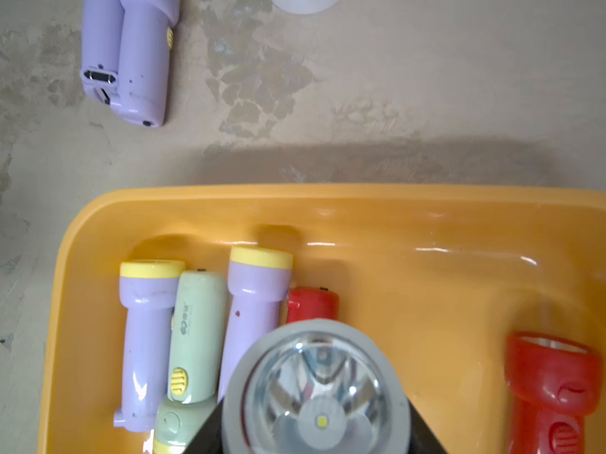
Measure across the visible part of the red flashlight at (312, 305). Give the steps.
Actual size ≈ 3.7 cm
Edges: (288, 305), (339, 305)
Apparent size = 339 − 288 = 51 px
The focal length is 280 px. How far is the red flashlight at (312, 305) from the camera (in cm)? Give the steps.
Depth = focal length × actual size / apparent size = 280 × 3.7 / 51 = 20.3 cm
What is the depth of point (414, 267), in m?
0.213
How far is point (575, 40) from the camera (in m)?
0.204
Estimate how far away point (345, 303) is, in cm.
22.1
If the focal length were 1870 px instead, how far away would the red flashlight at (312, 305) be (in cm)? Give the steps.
Depth = focal length × actual size / apparent size = 1870 × 3.7 / 51 = 135.7 cm
